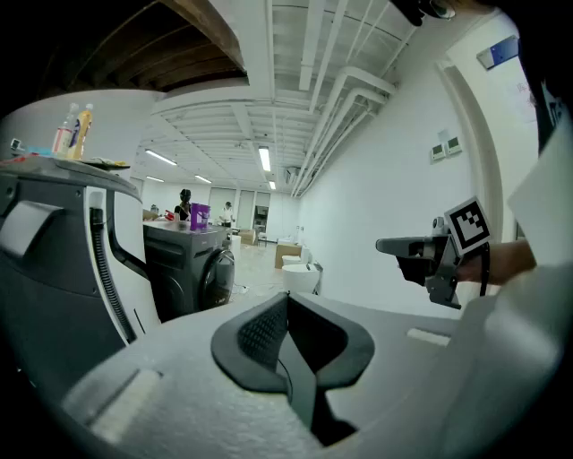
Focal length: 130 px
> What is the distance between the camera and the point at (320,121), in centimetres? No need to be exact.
Estimated at 145 cm.
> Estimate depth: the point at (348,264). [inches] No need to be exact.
Roughly 58 in.
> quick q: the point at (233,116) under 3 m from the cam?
yes
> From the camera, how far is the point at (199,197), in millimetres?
I'd say 4819 mm.
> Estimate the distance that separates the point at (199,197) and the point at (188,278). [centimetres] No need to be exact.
roughly 537 cm
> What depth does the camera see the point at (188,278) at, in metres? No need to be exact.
About 0.60 m.
